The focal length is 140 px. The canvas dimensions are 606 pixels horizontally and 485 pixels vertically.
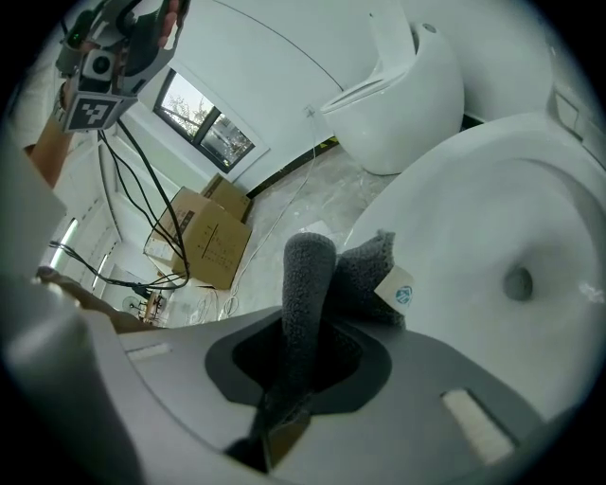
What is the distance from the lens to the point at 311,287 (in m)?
0.084

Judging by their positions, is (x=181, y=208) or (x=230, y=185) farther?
(x=230, y=185)

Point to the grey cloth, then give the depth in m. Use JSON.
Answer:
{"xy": [309, 270], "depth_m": 0.085}

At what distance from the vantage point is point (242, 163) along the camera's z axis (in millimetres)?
1509

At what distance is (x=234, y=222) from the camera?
3.729ft

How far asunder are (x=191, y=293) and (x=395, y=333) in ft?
7.419

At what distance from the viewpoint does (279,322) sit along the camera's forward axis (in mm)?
85

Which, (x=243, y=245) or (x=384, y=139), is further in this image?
(x=243, y=245)

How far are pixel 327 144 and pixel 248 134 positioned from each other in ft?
2.598

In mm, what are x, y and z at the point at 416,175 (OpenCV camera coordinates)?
(124, -67, 126)

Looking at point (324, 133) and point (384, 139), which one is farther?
point (324, 133)

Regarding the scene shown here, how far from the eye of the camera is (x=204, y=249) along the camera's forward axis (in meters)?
0.887

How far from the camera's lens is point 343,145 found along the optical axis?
62.4cm

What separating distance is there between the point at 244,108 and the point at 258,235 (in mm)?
1208

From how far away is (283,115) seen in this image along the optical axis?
3.506ft

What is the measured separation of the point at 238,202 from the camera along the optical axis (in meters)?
1.512

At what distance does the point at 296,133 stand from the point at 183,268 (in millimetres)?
1452

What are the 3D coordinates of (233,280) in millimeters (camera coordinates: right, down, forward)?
(-544, 344, 1032)
